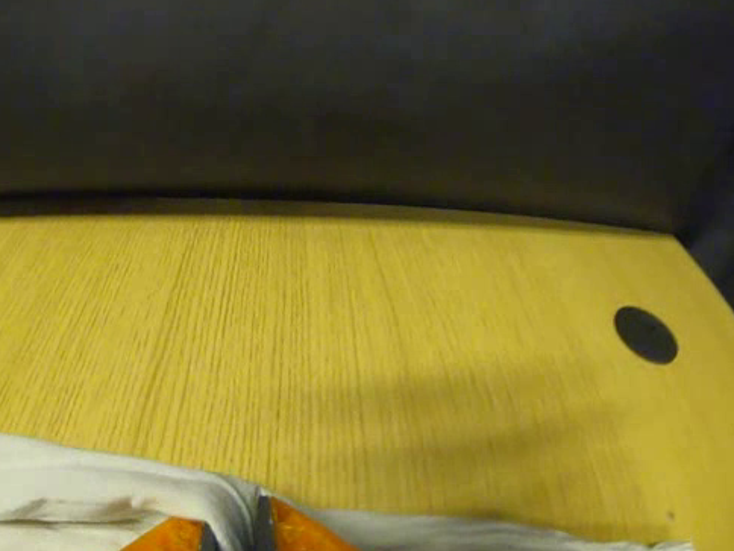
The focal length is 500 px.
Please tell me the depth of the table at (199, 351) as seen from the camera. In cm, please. About 23.6 cm from the camera.
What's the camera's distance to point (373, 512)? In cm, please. That's 17.8 cm.
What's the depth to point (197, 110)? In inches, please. About 10.7 in.
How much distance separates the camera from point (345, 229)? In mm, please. Close to 348 mm.
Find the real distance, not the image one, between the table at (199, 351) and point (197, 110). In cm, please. Straight line: 16.7 cm.
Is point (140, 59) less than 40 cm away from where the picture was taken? Yes.
